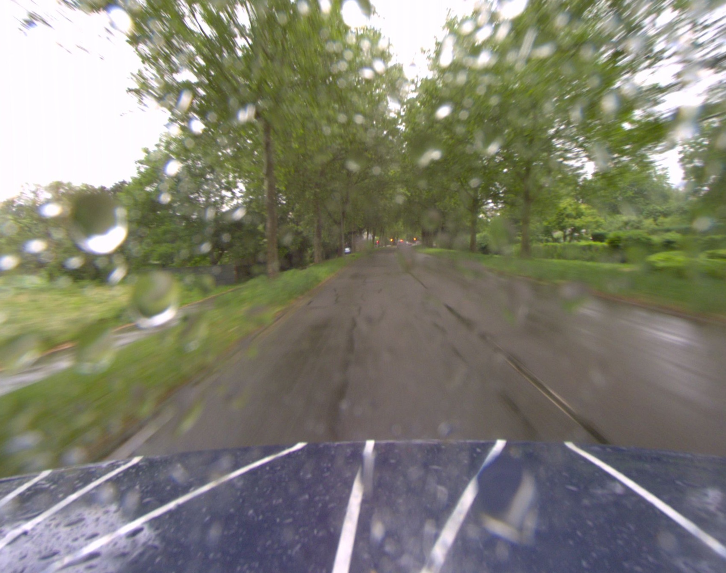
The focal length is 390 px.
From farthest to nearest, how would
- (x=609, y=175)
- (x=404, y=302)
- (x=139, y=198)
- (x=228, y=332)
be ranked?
(x=139, y=198), (x=609, y=175), (x=404, y=302), (x=228, y=332)

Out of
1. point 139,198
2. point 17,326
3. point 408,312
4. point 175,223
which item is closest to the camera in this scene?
point 408,312

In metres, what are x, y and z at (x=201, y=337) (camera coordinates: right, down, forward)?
(-2.81, 0.86, 6.97)

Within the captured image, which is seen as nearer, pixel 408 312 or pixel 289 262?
pixel 408 312

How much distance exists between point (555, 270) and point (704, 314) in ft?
20.1

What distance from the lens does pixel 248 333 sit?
23.7 ft

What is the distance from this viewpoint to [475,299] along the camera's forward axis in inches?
399

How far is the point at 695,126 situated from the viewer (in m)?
11.4

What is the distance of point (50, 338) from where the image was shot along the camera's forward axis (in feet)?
40.6

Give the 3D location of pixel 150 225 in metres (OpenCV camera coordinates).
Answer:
(-17.19, -5.00, 31.37)

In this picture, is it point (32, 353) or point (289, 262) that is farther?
point (289, 262)

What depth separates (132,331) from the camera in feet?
53.5

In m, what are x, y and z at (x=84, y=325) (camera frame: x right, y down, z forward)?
(-9.95, 1.33, 14.30)

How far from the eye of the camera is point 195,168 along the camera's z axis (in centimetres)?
2917

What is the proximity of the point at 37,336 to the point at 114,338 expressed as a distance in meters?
3.16

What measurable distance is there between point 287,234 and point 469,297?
29.1 meters

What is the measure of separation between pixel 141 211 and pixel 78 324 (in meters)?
17.2

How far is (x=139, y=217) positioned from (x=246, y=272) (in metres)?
9.14

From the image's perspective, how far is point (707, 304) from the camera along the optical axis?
21.4 ft

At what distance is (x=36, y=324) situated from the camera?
13.6 metres

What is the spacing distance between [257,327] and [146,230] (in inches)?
1152

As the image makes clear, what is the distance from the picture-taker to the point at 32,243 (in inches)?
1995

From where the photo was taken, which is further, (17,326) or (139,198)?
(139,198)
